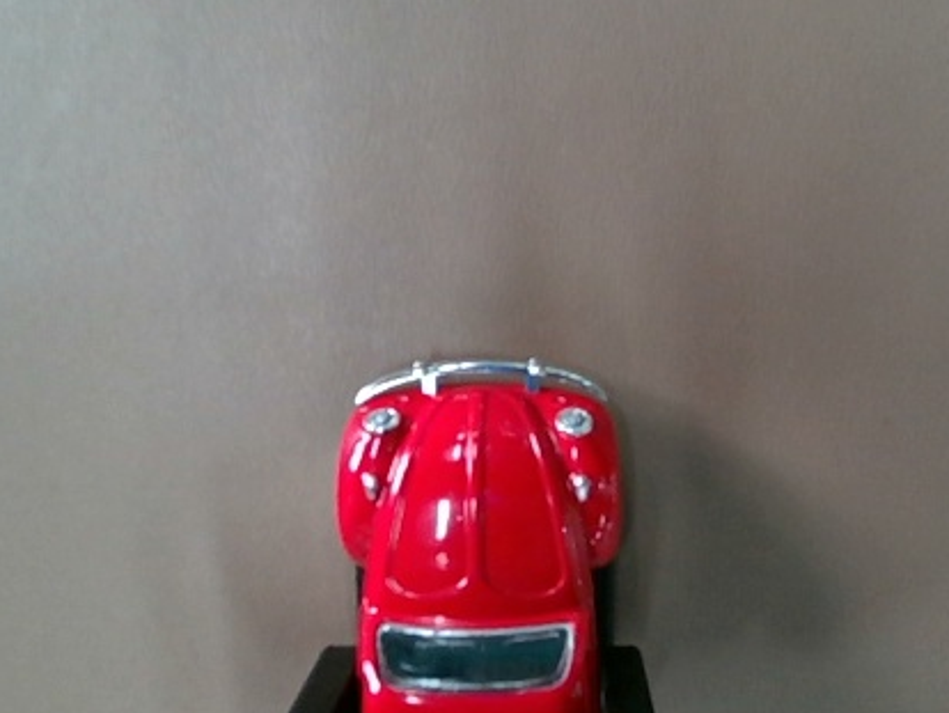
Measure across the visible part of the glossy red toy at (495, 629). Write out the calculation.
Physical size ≈ 3.5 cm
Opposite edges: (361, 633), (595, 627)
Size in the image = √((595 − 361)² + (633 − 627)²) = 234 px
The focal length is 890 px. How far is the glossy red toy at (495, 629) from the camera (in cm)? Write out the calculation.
Distance = focal length × physical size / size in the image = 890 × 3.5 / 234 = 13.3 cm
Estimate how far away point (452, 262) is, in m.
0.149
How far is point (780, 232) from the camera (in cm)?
14.9
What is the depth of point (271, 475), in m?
0.154
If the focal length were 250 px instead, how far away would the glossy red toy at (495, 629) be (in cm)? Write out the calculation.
Distance = focal length × physical size / size in the image = 250 × 3.5 / 234 = 3.7 cm
